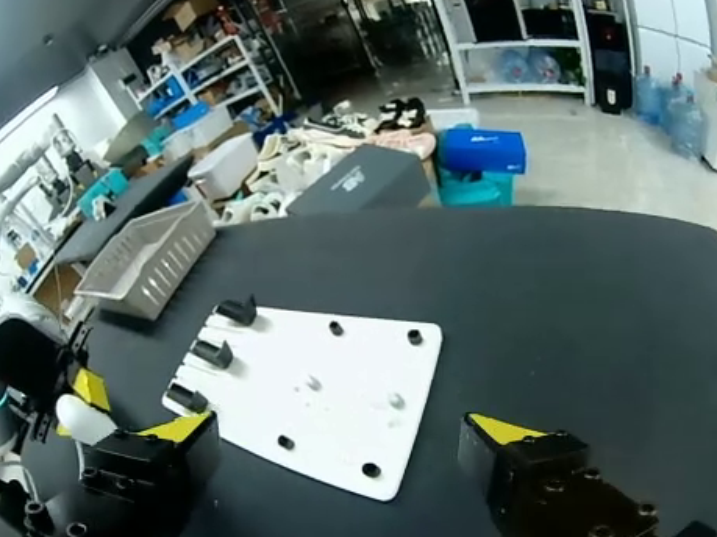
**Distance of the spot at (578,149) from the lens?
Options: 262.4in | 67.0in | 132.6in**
67.0in

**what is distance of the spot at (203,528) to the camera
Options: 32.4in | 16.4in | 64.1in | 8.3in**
8.3in

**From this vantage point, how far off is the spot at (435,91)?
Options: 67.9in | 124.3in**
124.3in

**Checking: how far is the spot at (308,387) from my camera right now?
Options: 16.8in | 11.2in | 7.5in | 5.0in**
11.2in

